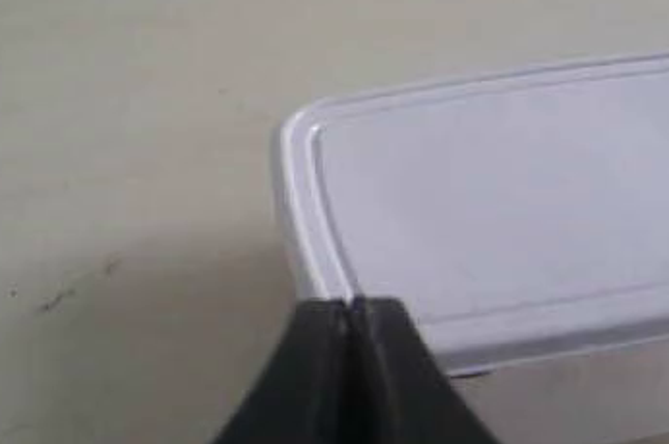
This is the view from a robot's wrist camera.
(1) The container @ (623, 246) is on the left or the right of the end effector?
Solution: Right
(2) tcp to the container along the approach axis, how far
Solution: 15.6 centimeters
